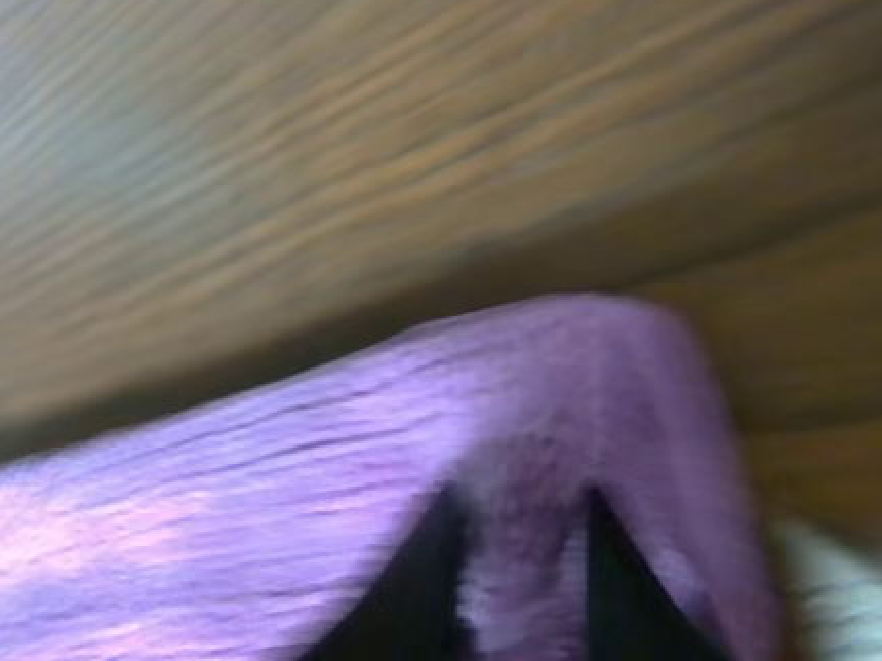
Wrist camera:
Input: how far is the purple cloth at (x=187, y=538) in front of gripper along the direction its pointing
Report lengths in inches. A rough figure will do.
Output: 2 in
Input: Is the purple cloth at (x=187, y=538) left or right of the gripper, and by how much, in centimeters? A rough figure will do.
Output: 8 cm left
